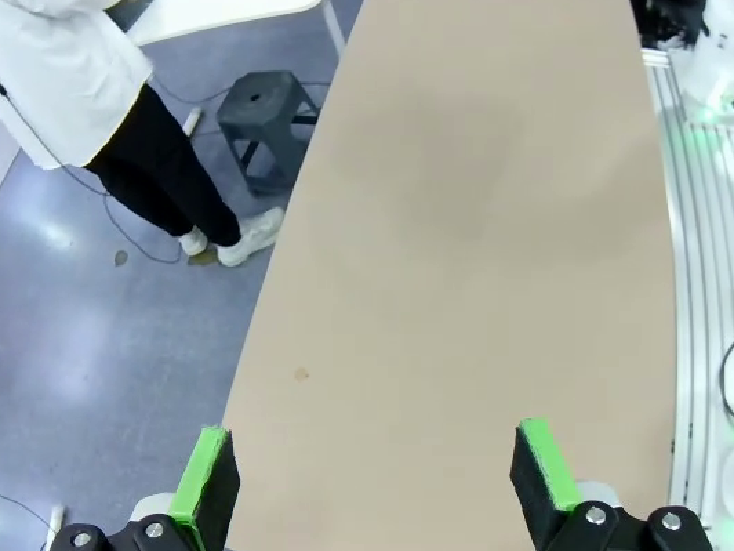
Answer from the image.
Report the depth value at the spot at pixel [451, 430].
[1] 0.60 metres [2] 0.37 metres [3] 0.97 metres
[1]
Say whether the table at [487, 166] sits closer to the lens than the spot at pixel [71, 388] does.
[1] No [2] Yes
[2]
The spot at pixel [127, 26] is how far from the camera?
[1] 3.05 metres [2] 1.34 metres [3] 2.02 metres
[2]
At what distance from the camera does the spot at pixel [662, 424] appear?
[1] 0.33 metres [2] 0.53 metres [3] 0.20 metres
[2]
